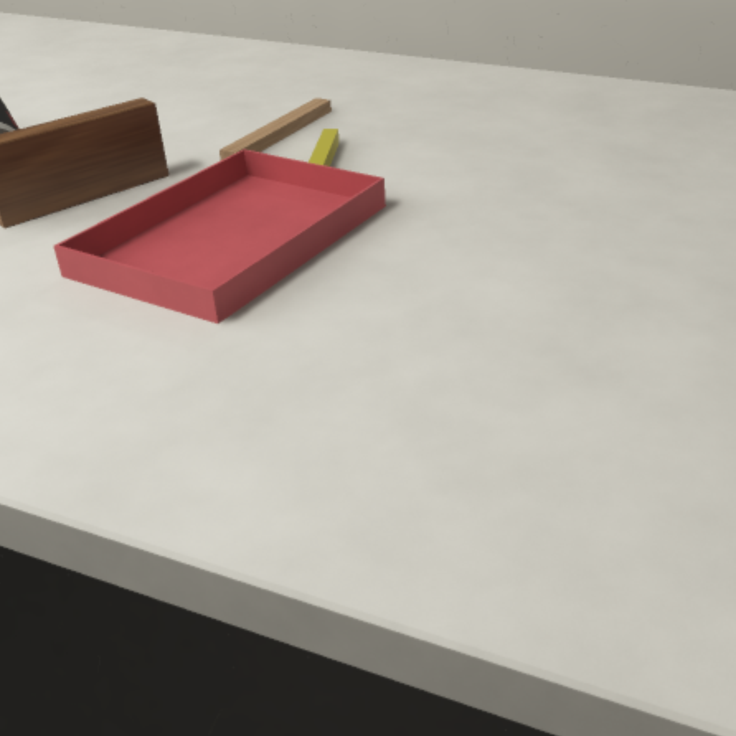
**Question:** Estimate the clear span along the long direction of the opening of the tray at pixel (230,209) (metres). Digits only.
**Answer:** 0.159

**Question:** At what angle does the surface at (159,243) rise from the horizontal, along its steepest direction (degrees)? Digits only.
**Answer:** 0

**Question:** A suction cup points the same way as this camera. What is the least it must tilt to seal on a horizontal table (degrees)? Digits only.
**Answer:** 56

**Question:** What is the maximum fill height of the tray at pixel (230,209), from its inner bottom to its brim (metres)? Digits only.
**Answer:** 0.017

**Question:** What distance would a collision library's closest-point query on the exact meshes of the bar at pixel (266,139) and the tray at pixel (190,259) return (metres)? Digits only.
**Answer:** 0.022

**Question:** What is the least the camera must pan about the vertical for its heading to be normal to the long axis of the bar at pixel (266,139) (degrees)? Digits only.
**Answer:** 60

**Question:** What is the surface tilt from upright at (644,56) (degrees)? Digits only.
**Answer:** 0

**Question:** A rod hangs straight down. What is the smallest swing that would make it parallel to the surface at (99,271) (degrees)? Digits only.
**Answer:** 0

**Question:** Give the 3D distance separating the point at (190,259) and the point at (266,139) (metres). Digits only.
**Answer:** 0.181

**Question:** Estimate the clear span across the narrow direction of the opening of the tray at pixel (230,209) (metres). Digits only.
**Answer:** 0.107

